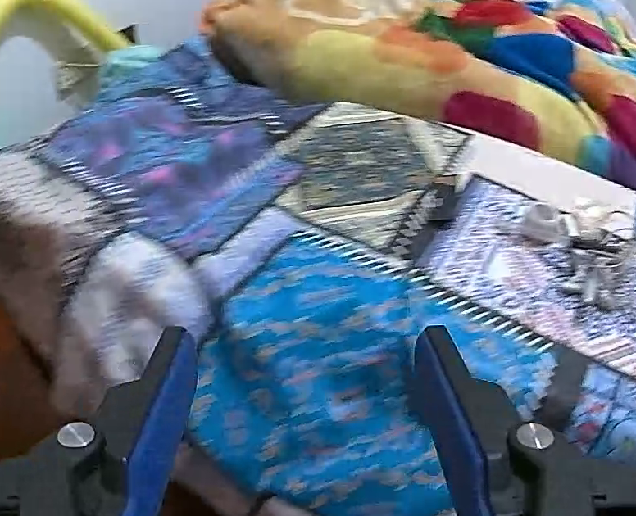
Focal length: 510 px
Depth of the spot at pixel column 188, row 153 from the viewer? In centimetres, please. Approximately 47.3 cm.
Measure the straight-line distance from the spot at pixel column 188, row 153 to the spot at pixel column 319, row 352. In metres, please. Approximately 0.234 m.
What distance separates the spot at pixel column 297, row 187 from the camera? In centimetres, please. Approximately 50.2 cm.
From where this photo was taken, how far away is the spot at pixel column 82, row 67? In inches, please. Approximately 46.4 in.
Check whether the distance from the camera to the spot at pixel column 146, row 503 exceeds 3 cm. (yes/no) Yes.
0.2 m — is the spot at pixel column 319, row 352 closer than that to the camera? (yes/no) No.
